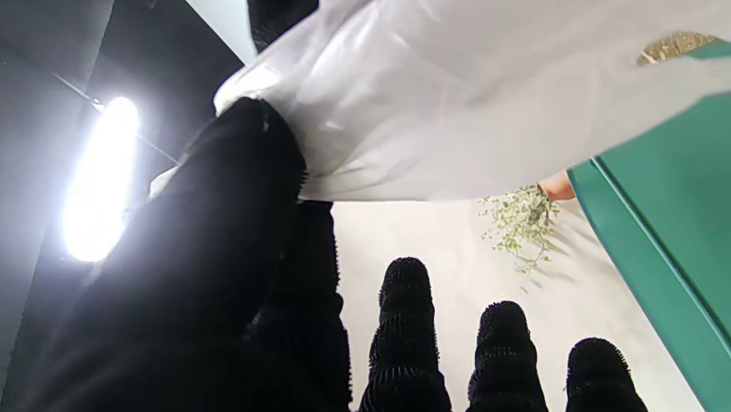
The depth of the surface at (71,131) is 256cm.
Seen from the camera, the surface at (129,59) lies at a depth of 295cm.
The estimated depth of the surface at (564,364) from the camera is 59cm.
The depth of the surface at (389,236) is 87cm.
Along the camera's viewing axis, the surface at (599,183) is 41cm out.
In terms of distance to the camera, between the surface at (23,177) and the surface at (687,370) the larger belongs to the surface at (23,177).
